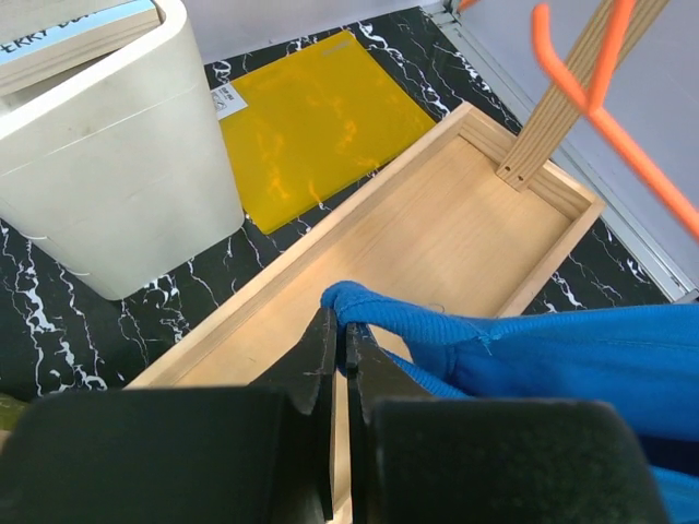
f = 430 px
Taking depth into account, what's the distance between the shallow wooden tray at <437, 235> and the point at <60, 178> (inches)? Round it.
=> 16
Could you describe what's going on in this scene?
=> A dark two-fingered gripper is holding the edge of a piece of blue fabric over a shallow wooden tray. The tray sits on a black surface with white marbling, next to a white bin and a flat yellow folder or sheet. Part of an orange hanger-like object shows at the upper right.
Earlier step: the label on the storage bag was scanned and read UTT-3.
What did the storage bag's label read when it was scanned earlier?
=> The label read UTT-3.
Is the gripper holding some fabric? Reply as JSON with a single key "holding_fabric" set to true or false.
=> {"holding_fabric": true}
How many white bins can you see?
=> There is one white bin.
